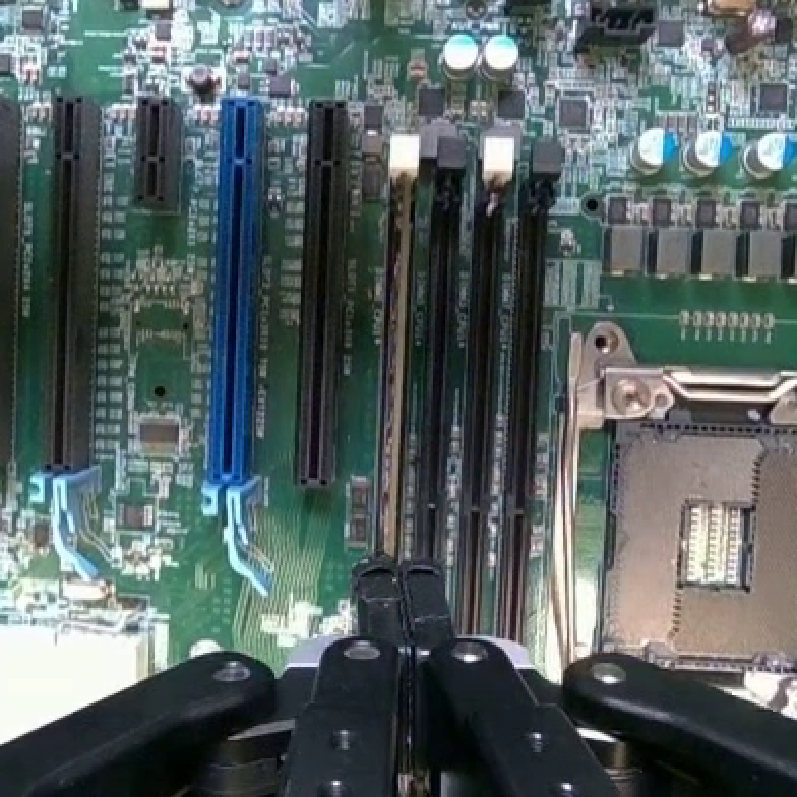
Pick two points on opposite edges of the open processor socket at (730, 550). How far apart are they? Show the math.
Physical size ≈ 7.2 cm
Edges: (724, 675), (739, 371)
Apparent size = √((739 - 724)² + (675 - 371)²) = 304 px
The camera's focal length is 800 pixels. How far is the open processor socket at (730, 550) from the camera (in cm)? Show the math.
Depth = focal length × physical size / apparent size = 800 × 7.2 / 304 = 18.9 cm
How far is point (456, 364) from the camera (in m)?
0.191
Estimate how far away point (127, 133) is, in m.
0.196
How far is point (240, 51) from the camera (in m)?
0.194
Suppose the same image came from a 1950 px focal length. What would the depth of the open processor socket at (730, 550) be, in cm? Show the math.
Depth = focal length × physical size / apparent size = 1950 × 7.2 / 304 = 46.2 cm
